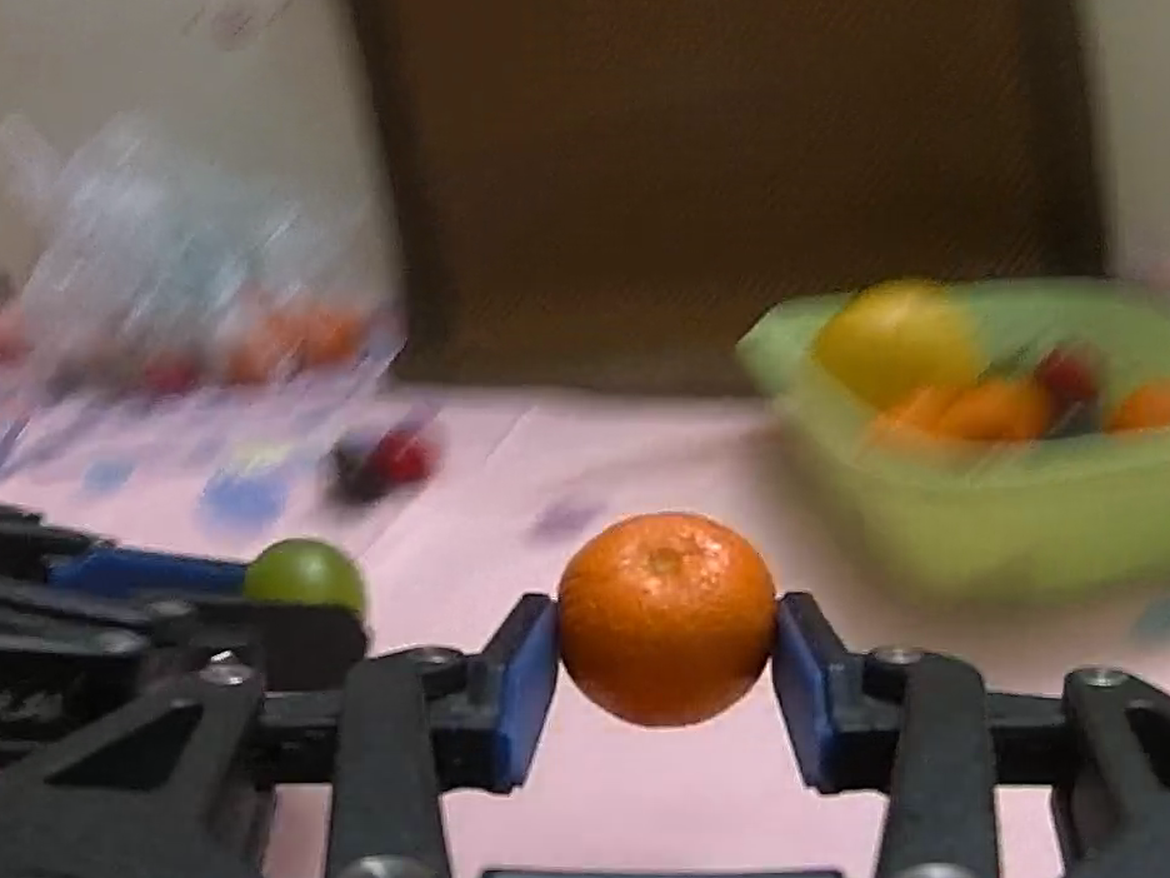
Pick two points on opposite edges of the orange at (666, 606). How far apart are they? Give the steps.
Actual size ≈ 3.4 cm
Edge pixels: (666, 513), (666, 728)
Apparent size = 728 - 513 = 215 px
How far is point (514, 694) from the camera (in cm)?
10.8
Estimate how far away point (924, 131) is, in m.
0.42
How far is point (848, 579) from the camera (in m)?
0.27
